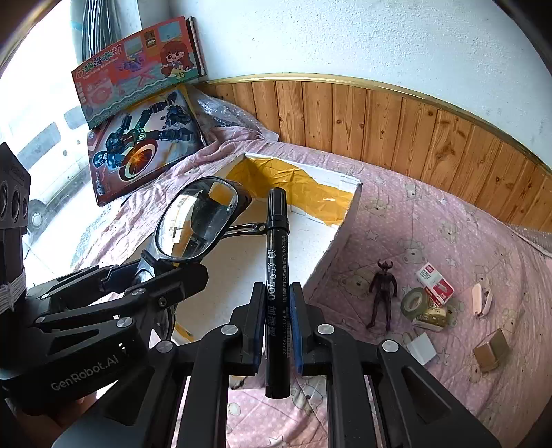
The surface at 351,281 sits 31.5 cm from the camera.
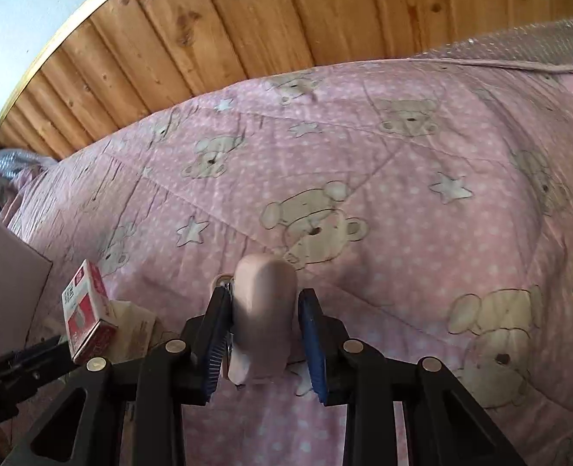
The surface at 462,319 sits 10.2 cm from the camera.
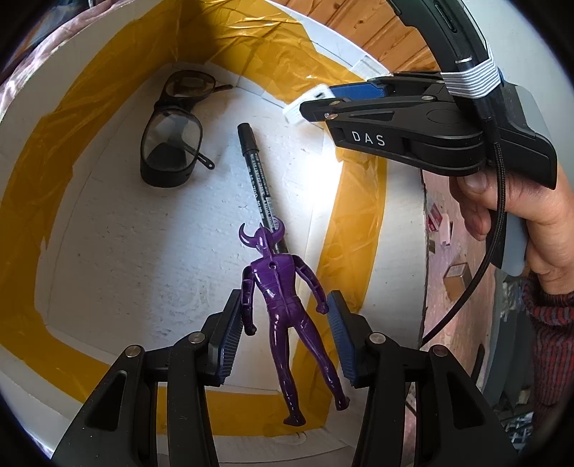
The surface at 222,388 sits 14.3 cm from the camera.
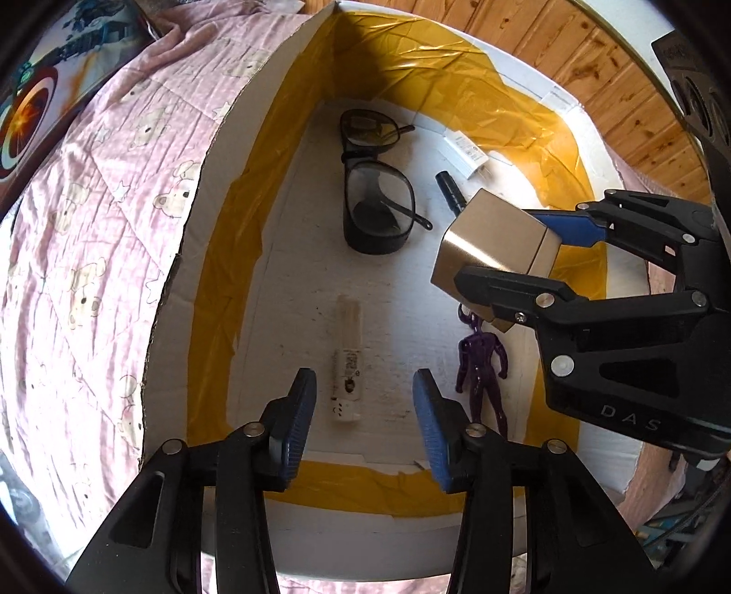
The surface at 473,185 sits 24.1 cm from the camera.
